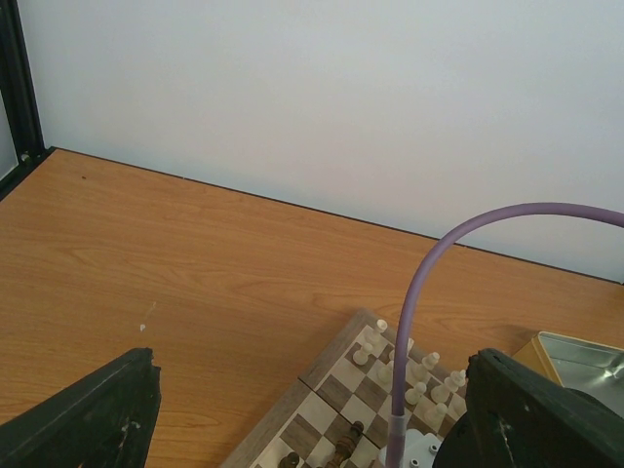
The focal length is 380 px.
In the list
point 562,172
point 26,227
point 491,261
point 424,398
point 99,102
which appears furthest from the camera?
point 491,261

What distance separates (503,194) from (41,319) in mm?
703

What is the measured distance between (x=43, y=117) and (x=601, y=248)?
1.038 metres

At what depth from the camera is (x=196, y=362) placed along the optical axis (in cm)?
40.2

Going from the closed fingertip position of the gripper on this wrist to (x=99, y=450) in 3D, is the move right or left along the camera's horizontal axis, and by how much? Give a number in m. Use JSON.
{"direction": "left", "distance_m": 0.044}

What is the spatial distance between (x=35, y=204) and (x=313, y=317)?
39.4 centimetres

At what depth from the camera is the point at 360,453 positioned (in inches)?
14.04

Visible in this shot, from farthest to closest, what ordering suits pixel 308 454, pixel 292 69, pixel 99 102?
1. pixel 99 102
2. pixel 292 69
3. pixel 308 454

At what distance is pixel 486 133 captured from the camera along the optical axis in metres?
0.595

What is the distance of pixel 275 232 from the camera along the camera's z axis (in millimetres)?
595

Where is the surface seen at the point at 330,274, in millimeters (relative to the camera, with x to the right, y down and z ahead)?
(31, 58, 561)

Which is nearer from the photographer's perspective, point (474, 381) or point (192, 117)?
point (474, 381)

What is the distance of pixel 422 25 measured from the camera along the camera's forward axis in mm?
494

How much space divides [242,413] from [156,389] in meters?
0.316

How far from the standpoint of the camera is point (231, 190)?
64.5 centimetres

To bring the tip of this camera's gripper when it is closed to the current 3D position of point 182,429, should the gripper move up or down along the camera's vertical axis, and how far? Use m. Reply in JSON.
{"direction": "down", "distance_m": 0.145}

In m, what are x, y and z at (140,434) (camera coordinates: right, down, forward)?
(-0.038, 0.045, 0.085)

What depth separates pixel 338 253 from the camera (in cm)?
60.3

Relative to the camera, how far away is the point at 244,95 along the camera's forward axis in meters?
0.558

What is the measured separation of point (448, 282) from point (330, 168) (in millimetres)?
274

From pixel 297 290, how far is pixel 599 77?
0.522 meters

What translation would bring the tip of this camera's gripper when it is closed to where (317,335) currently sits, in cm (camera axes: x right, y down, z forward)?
(0.9, 9.0, 37.9)

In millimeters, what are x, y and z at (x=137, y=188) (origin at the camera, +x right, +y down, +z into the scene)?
(-260, -71, 577)

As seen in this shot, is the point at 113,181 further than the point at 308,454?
Yes

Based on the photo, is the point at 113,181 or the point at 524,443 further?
the point at 113,181

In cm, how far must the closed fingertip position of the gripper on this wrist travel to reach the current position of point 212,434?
31.5

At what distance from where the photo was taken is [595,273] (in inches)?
32.00
